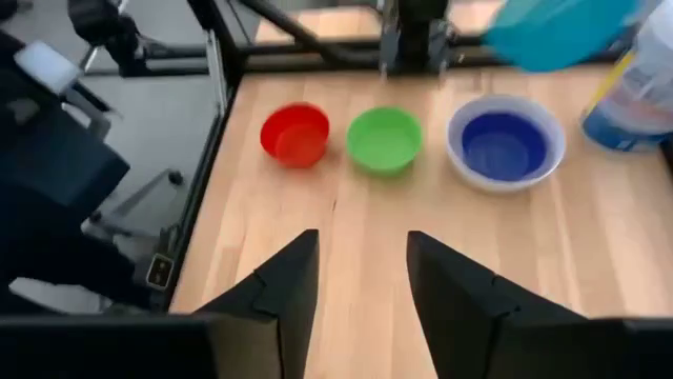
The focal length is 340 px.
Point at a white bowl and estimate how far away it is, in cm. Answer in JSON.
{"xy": [494, 103], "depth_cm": 52.0}
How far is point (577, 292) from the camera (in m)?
0.44
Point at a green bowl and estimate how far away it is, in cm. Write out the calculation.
Location: (384, 138)
Endpoints: (351, 123), (415, 155)
Apparent span = √((415 - 351)² + (155 - 123)²) = 72 px
Actual span ≈ 11.7 cm
Distance = focal length × actual span / apparent span = 340 × 11.7 / 72 = 55.2 cm
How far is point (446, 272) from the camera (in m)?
0.08
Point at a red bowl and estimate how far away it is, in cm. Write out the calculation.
Location: (296, 127)
Endpoints: (261, 135), (327, 135)
Apparent span = 327 - 261 = 66 px
Actual span ≈ 11.4 cm
Distance = focal length × actual span / apparent span = 340 × 11.4 / 66 = 58.7 cm
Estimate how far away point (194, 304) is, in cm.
50.7
